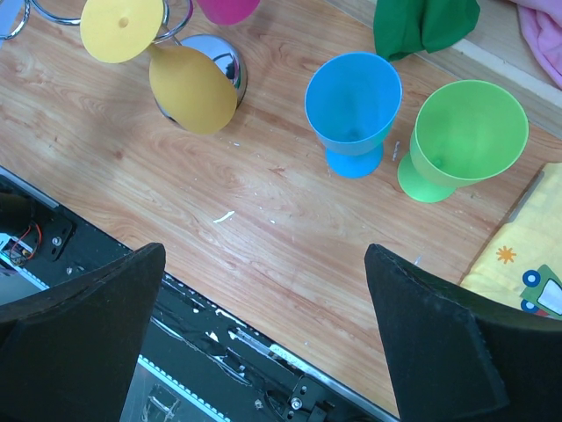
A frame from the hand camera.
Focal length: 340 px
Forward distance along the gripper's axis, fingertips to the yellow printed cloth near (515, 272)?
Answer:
about 10.9 cm
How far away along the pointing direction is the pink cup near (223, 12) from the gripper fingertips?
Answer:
about 34.6 cm
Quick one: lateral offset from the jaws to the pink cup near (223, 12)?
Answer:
5.8 cm to the left
